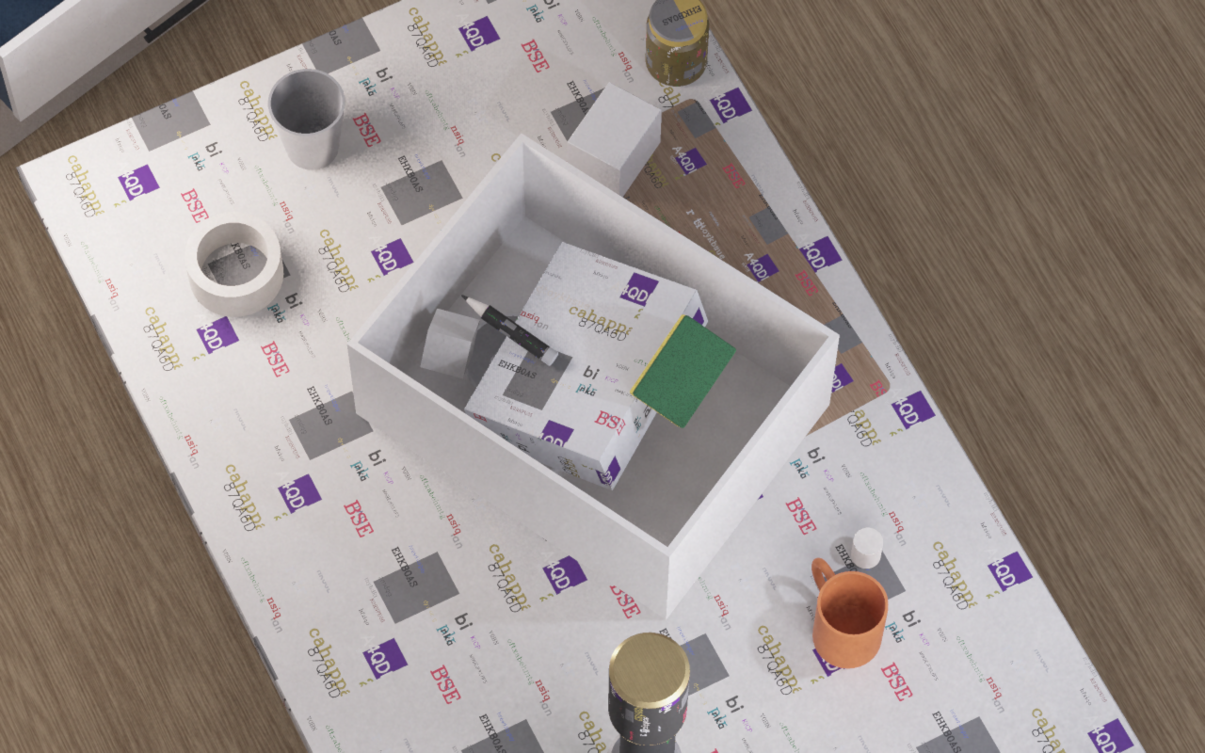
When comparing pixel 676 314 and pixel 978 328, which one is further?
pixel 978 328

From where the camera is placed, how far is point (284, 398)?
3.950m

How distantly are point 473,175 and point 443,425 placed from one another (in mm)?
377

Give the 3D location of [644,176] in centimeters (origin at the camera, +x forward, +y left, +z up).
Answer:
(406.4, -4.6, 21.8)

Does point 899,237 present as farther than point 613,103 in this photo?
Yes

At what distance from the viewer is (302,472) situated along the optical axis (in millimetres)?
3914

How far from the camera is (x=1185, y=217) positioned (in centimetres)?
481.1

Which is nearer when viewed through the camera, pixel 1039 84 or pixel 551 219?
pixel 551 219

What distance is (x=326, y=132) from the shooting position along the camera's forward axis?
3977 mm

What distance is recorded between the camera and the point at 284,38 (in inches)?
193.58

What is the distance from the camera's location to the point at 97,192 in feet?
13.296

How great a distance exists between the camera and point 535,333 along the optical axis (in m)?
3.862

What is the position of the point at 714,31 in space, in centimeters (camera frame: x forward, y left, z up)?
(492.4, -14.7, 45.5)

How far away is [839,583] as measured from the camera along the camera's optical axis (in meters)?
3.789

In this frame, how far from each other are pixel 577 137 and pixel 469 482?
39.8 cm

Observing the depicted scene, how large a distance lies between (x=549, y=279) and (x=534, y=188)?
124mm

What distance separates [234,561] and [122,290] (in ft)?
1.116
